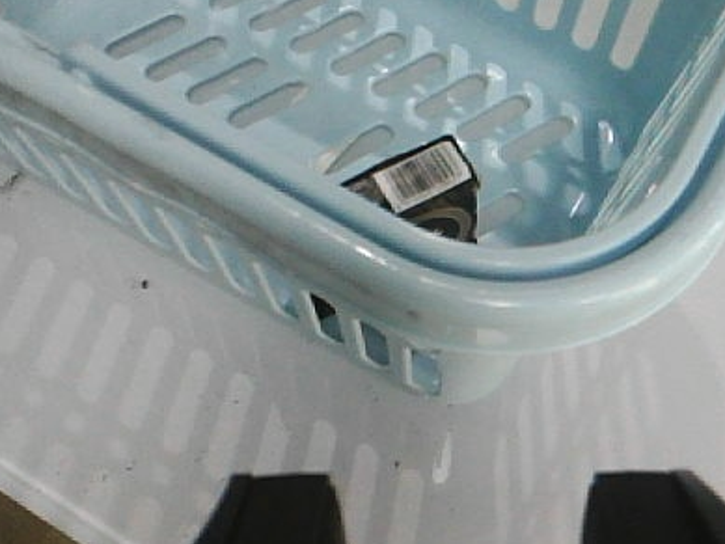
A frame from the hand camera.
1. Give the 3D distance separating pixel x=606, y=377 and pixel x=625, y=462. Answer in m. Tell me briefly.
Straight-line distance, pixel x=606, y=377 to pixel x=625, y=462: 0.04 m.
2. How far away does pixel x=246, y=47 sit from the point where this was shot? Answer in m. Answer in a sentence.
The distance from the camera to pixel x=246, y=47 is 0.43 m.
3. Along the camera's optical axis, how much farther is pixel x=25, y=220 than pixel x=388, y=541? Answer in m. Answer in a sentence.
How much farther pixel x=25, y=220 is than pixel x=388, y=541 from the camera: 0.06 m.
4. How far does pixel x=25, y=220 sit from pixel x=123, y=207? Answer in m. Answer in a sentence.
Measured point to point, pixel x=123, y=207 and pixel x=25, y=220 are 0.06 m apart.
5. Is the camera more than 0.8 m away from pixel x=164, y=440? Return a boolean.
false
